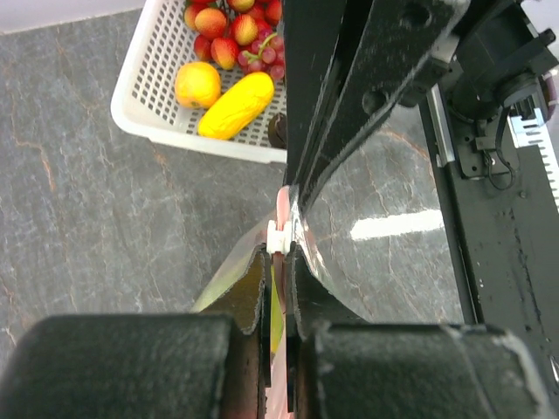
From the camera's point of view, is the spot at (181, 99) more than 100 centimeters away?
No
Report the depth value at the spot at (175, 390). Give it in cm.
Approx. 2.9 centimeters
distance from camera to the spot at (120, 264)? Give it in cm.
Approx. 46.4 centimeters
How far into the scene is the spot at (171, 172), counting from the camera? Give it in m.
Approx. 0.484 meters
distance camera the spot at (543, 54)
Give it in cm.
Approx. 30.4 centimeters
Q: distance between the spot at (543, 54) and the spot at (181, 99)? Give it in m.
Approx. 0.399 meters
